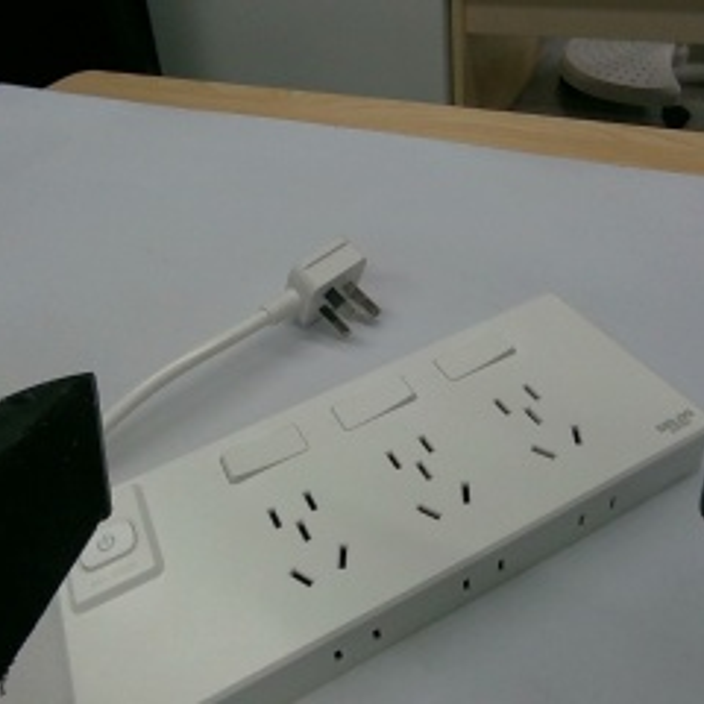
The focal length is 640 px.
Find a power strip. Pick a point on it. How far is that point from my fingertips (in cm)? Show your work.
Where the fingertips would meet: pixel (395, 388), depth: about 11.2 cm
Power strip: pixel (415, 485), depth: about 20.6 cm
Ahead = object depth - fingertip depth = 20.6 - 11.2 = 9.4 cm
Right of the fingertips: about 1.4 cm
Down from the fingertips: about 3.7 cm
Distance = sqrt(ahead^2 + right^2 + down^2) = sqrt(9.4^2 + 1.4^2 + 3.7^2) = 10.2 cm
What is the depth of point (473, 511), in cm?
19.7
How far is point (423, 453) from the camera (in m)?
0.215
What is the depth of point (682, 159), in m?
0.404
